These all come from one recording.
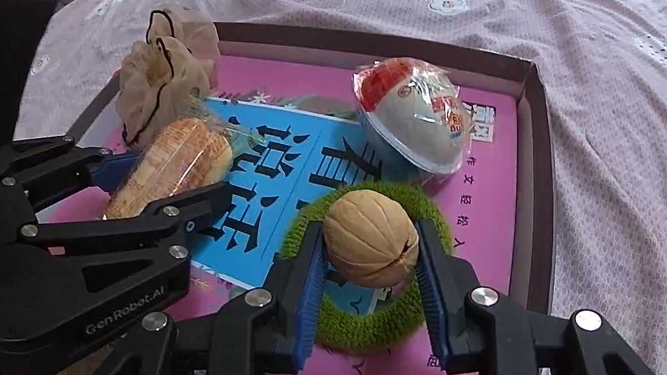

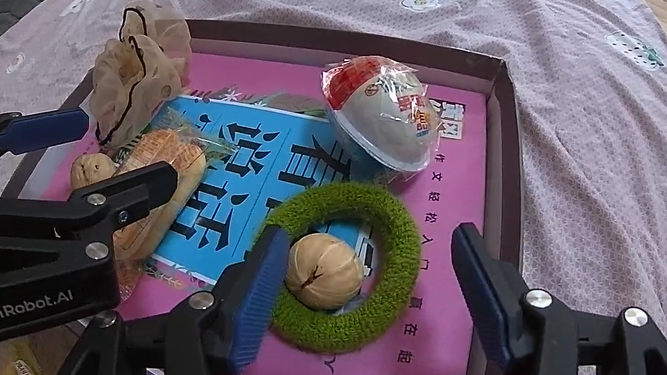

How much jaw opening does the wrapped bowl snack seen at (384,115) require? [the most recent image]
Around 1.8 inches, I'd say.
